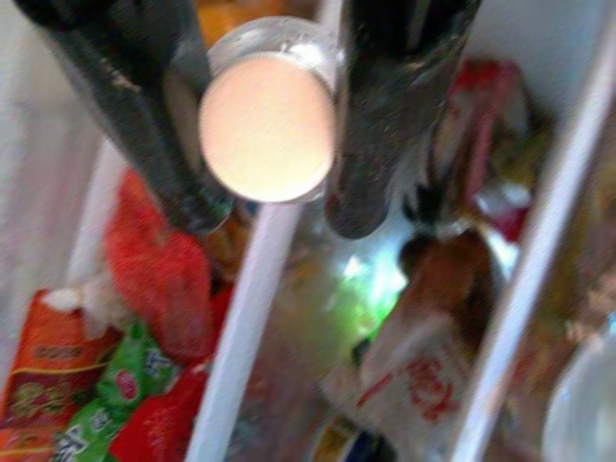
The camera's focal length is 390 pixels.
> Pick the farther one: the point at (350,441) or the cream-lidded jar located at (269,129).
The point at (350,441).
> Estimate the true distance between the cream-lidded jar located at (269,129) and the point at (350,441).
Roughly 0.422 meters.
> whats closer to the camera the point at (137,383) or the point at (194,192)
The point at (194,192).
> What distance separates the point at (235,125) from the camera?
Roughly 0.075 meters.
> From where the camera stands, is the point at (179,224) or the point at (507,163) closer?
The point at (179,224).
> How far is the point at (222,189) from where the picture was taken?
Roughly 0.092 meters.
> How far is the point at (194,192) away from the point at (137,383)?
Roughly 0.339 meters.
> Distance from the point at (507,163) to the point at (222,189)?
Roughly 0.498 meters.
